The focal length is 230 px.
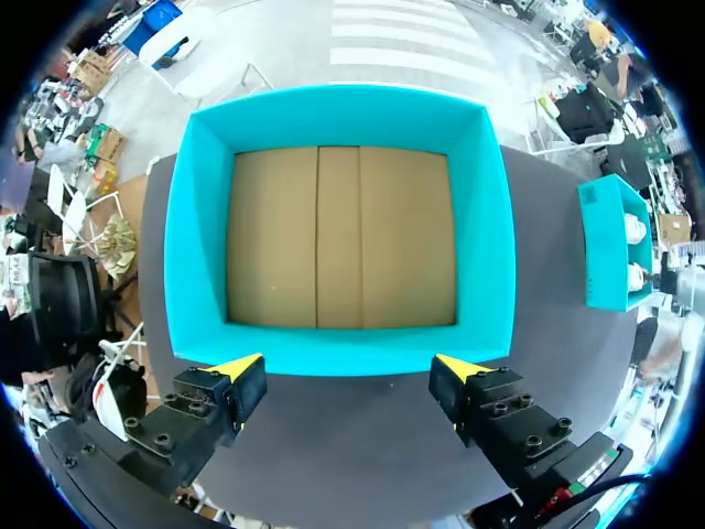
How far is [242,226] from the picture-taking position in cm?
32.8

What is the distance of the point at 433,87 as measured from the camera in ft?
3.511

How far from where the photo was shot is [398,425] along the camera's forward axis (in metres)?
0.339

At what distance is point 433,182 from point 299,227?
0.718 feet

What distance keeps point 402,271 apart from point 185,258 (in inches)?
11.47

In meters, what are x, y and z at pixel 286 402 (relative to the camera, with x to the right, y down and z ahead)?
(-0.106, 0.222, 0.335)

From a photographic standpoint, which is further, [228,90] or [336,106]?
[228,90]

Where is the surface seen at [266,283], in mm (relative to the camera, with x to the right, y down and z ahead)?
(-124, 20, 328)

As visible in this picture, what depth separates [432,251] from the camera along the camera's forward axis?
33.3 cm

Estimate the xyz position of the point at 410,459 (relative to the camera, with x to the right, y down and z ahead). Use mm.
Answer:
(120, 375, 339)

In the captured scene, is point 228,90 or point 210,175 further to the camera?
point 228,90

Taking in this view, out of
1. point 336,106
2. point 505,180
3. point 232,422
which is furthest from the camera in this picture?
point 336,106

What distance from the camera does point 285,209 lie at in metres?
0.328

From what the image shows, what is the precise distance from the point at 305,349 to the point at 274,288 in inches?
4.74

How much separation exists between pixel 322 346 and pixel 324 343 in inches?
0.48

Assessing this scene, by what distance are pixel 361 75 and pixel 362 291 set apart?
1.429 metres

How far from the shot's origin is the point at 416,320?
0.331 metres

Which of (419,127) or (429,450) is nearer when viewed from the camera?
(419,127)

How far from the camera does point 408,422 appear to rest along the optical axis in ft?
1.111

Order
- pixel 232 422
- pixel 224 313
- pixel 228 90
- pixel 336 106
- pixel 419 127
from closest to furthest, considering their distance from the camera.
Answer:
1. pixel 232 422
2. pixel 336 106
3. pixel 419 127
4. pixel 224 313
5. pixel 228 90

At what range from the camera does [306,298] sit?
32.9cm

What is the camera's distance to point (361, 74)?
106.2 cm

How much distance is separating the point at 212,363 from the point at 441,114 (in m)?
0.388
